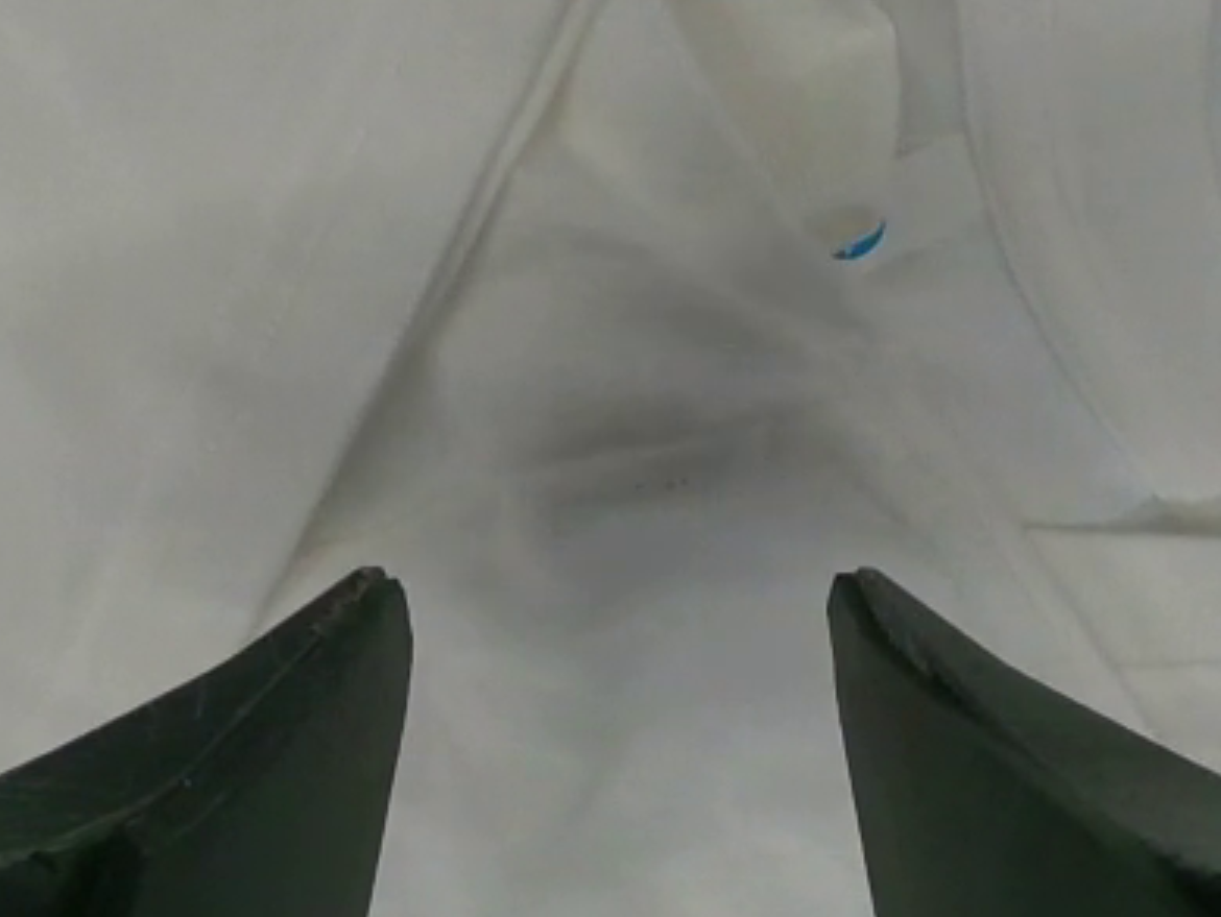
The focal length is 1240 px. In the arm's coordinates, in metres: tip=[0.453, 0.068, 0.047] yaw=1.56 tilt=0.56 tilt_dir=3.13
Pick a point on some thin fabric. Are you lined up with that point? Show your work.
Thin fabric: at (577, 154)
Where the gripper would land: (617, 498)
Offset right in the image ≈ -0.006 m
Offset up in the image ≈ 0.050 m
Image right, in the arm's axes = (cos(yaw), sin(yaw)) = (cos(1.56), sin(1.56)) = (0.011, 1.000)
Image up, in the arm's axes = (-sin(yaw), cos(yaw)) = (-1.000, 0.011)
Move = offset right · image right + offset up · image up = -0.006 · (0.011, 1.000) + 0.050 · (-1.000, 0.011) = (-0.050, -0.005) m
Goal = tip + move = (0.453, 0.068) + (-0.050, -0.005) = (0.403, 0.063) m
Length of the move = √((-0.050)² + (-0.005)²) = 0.050 m
Lined up (within 0.02 m)? 0.050 ≥ 0.02, so no
